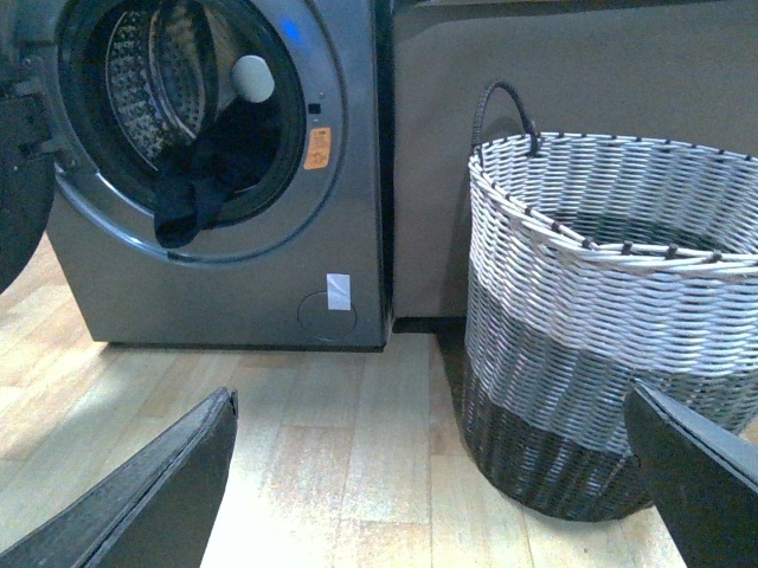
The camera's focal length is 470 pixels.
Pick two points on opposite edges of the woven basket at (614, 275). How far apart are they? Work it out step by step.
Physical span: about 53.4 cm
Opposite edges: (608, 519), (616, 137)
Span in the image = sqrt((616 - 608)^2 + (519 - 137)^2) = 382 px
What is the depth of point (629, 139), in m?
0.69
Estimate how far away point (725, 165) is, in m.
0.65
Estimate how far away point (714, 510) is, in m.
0.08
